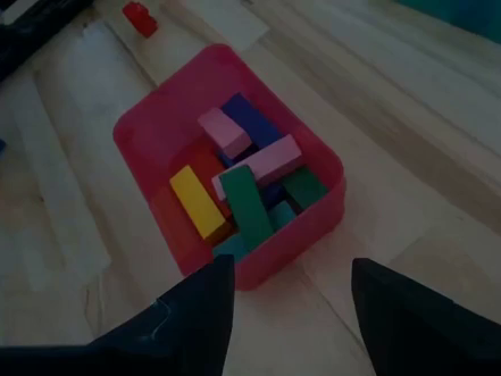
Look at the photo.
Is the gripper more to the left than the red tub at (232,170) is? Reply YES or NO.
=> NO
Determine if the end effector, advanced 40 cm along its pointing direction, would still be short of the red tub at (232,170). Reply YES or NO.
=> NO
